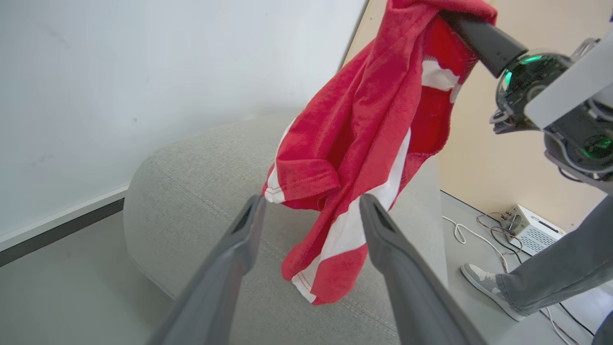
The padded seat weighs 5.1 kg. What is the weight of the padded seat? The padded seat weighs 5.1 kg.
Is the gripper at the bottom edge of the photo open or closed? Open
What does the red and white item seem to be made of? Soft fabric
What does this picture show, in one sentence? A robot arm holds up a red and white cloth over a rounded grey padded seat, with another gripper's dark fingers in the foreground and a person's leg at the right.
I need to know: is the spot at (255, 314) over 0.2 meters from the camera? Yes or no? Yes
